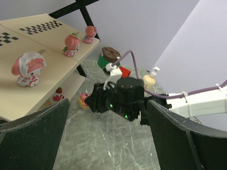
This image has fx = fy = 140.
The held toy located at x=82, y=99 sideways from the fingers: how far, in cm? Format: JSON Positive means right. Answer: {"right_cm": -11.3}
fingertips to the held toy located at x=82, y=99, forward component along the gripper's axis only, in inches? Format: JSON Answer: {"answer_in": 8.6}
